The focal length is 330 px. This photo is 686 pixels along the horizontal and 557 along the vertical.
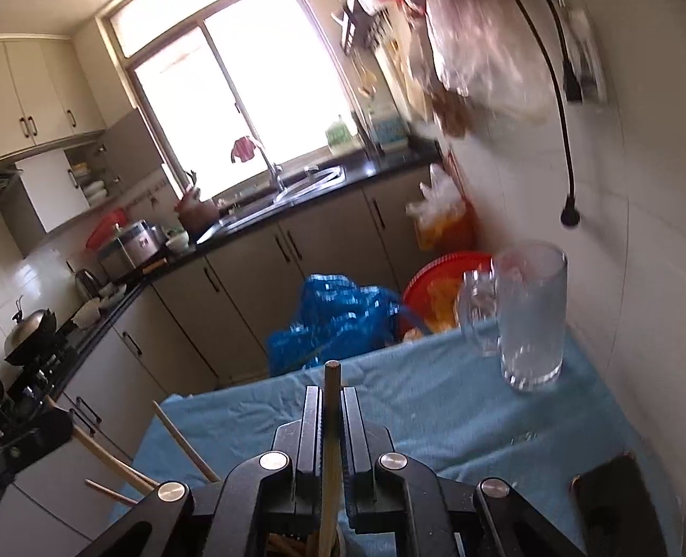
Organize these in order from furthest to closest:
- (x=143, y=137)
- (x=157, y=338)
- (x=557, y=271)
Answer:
(x=143, y=137) → (x=157, y=338) → (x=557, y=271)

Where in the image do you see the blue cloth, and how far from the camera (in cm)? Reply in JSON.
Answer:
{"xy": [437, 402], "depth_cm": 36.3}

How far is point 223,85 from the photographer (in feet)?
5.178

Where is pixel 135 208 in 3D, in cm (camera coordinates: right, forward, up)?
(-130.8, 175.4, 48.3)

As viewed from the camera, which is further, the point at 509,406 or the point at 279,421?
the point at 279,421

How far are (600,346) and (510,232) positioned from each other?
405 mm

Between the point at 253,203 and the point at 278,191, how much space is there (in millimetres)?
155

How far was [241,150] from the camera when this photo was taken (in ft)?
4.862

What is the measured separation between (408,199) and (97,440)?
1499mm

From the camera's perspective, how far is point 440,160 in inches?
46.81

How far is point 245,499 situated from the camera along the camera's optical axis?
58 millimetres

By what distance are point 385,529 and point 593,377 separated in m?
0.370

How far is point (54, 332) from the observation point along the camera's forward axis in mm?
953

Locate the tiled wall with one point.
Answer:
(678, 263)

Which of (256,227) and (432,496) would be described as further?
(256,227)

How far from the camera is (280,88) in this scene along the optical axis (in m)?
1.602

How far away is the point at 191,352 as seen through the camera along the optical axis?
157.7 cm

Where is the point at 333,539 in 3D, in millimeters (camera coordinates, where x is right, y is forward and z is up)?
(-3, 164, -168)

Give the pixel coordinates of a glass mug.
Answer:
(530,316)

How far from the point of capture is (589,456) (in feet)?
0.717
